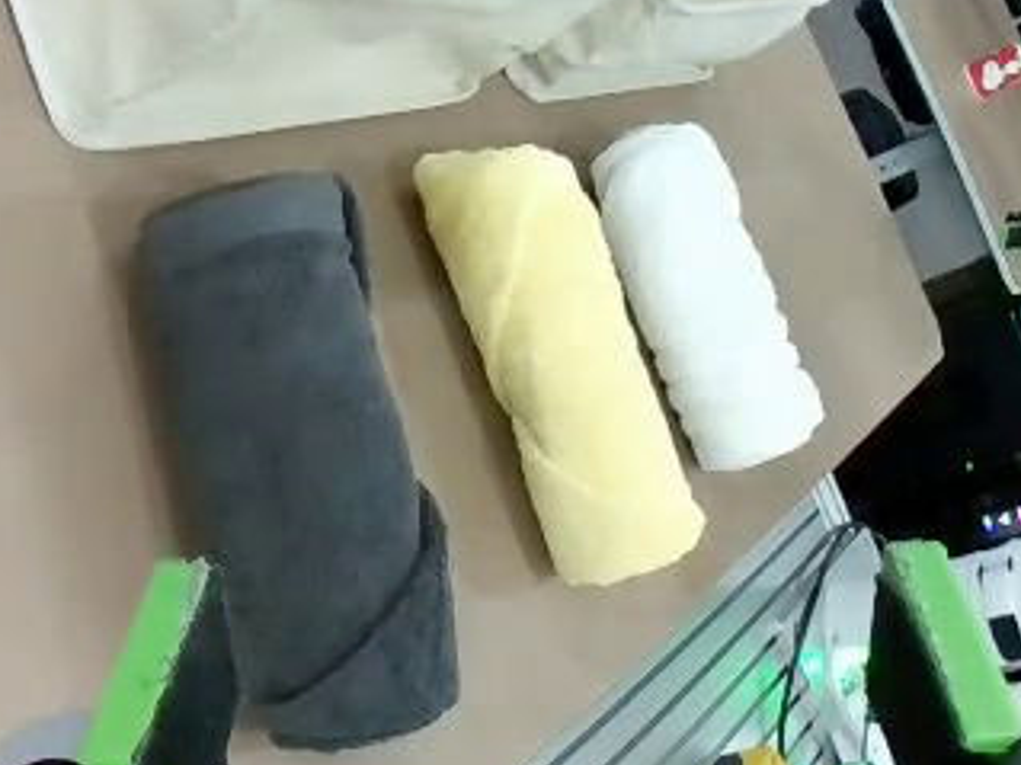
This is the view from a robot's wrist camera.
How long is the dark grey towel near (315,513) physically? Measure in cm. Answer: 20.0 cm.
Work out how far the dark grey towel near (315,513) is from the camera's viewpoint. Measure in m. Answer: 0.384 m.
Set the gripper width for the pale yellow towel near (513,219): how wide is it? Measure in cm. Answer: 7.2 cm.
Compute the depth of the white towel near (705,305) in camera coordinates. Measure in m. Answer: 0.661 m.
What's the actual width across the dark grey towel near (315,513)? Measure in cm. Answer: 8.3 cm.
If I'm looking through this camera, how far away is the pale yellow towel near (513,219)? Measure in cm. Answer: 54.7 cm.
